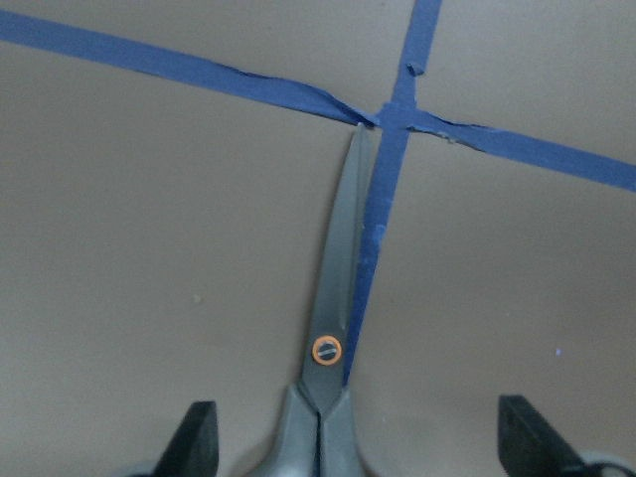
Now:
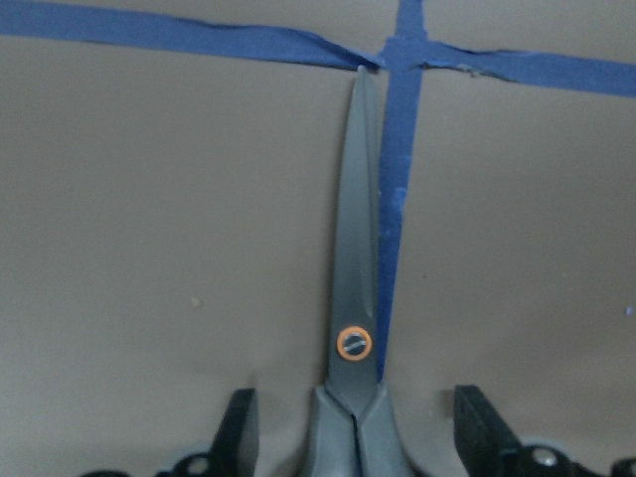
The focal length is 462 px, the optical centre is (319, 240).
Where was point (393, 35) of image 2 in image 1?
[389, 101]
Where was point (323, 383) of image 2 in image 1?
[296, 382]
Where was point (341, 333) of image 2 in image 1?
[317, 340]
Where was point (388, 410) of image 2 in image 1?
[348, 412]
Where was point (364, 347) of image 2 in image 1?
[334, 354]
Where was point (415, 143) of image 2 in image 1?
[397, 190]
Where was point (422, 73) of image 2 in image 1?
[409, 134]
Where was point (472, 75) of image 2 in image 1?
[449, 141]
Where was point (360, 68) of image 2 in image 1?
[359, 124]
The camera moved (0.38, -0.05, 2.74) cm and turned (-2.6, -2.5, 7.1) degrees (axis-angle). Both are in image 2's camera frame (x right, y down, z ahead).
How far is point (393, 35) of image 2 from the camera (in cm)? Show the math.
In image 1: (389, 101)
Lens distortion: small
Corrected for the turn = (389, 101) rotated by (2.6, 2.5, -7.1) degrees = (391, 68)
Disparity in y = 68 - 35 = 33 px
Pixels from centre = 68 - 240 = -172 px
Depth = (focal length * move down - pixels from centre * move ahead) / disparity = (462 * (-0.05) - (-172) * 2.74) / 33 = (-23.1 - (-471.28)) / 33 = 448.18 / 33 = 13.6 cm
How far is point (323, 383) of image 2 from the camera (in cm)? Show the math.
In image 1: (296, 382)
Lens distortion: small
Corrected for the turn = (296, 382) rotated by (2.6, 2.5, -7.1) degrees = (332, 360)
Disparity in y = 360 - 383 = -23 px
Pixels from centre = 360 - 240 = 120 px
Depth = (focal length * move down - pixels from centre * move ahead) / disparity = (462 * (-0.05) - 120 * 2.74) / (-23) = (-23.1 - 328.8) / (-23) = -351.9 / (-23) = 15.3 cm
